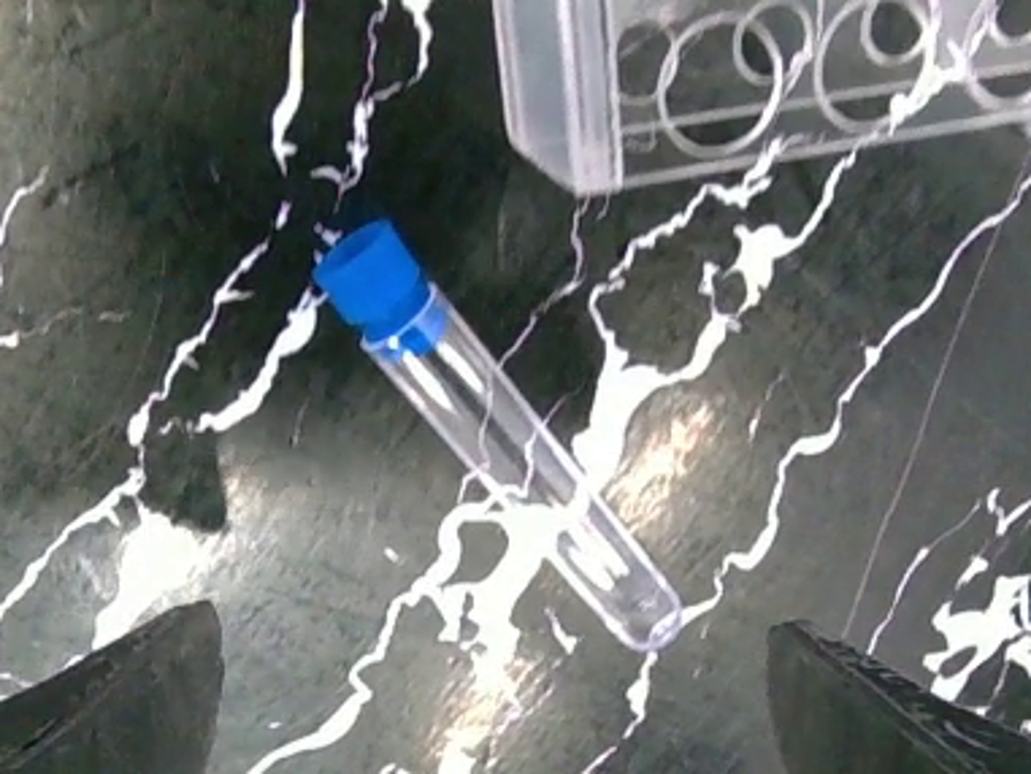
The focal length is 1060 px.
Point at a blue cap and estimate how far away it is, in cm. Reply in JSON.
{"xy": [374, 282], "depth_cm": 14.2}
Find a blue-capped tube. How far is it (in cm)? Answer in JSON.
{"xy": [434, 358], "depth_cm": 15.5}
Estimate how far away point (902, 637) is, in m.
0.208
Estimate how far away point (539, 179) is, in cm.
15.1
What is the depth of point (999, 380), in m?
0.184
